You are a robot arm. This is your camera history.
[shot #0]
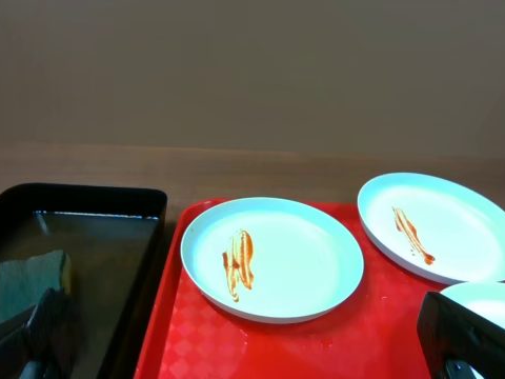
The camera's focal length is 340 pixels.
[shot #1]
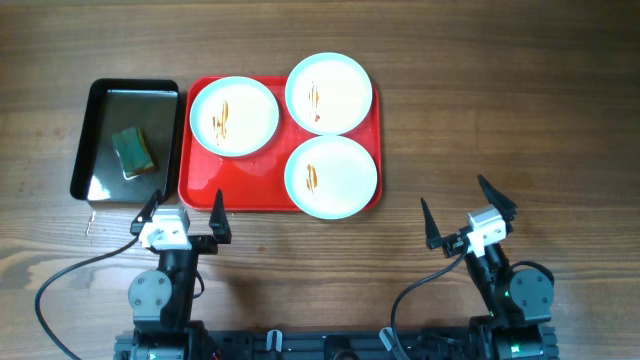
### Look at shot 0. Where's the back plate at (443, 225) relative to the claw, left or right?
Looks like right.

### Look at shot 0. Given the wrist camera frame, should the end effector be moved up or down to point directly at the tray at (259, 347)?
Down, in its own frame.

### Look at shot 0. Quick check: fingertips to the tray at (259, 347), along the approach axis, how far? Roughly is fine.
120 millimetres forward.

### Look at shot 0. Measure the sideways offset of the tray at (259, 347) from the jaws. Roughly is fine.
9 millimetres right to line up with the tray at (259, 347).

